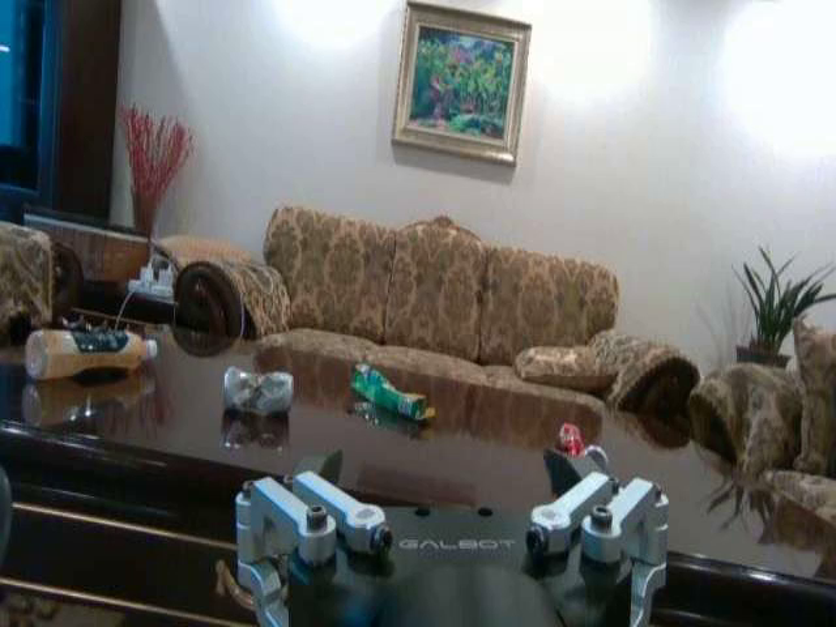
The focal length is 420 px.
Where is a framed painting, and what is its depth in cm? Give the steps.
Location: (461, 82)
Edge pixels: (399, 76), (525, 91)
Size in pixels = √((525 − 399)² + (91 − 76)²) = 127 px
Actual size ≈ 79.5 cm
Distance = focal length × actual size / size in pixels = 420 × 79.5 / 127 = 262.9 cm
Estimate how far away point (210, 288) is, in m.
1.849
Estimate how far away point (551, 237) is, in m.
2.710
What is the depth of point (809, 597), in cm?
57.3
